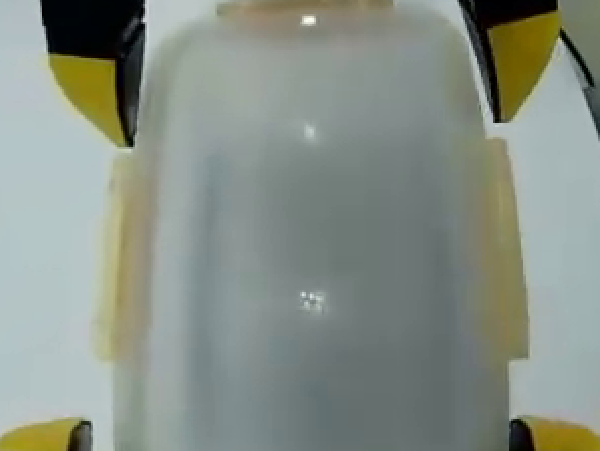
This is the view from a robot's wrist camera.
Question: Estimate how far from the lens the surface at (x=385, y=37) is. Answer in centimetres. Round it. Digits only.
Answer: 21

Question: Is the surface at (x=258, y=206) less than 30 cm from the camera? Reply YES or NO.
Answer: YES

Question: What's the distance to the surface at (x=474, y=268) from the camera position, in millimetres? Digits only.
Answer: 173

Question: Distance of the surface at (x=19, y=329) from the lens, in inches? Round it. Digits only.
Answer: 7

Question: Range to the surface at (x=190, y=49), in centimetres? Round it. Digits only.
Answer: 22

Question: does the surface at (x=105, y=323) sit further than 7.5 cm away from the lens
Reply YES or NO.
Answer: YES

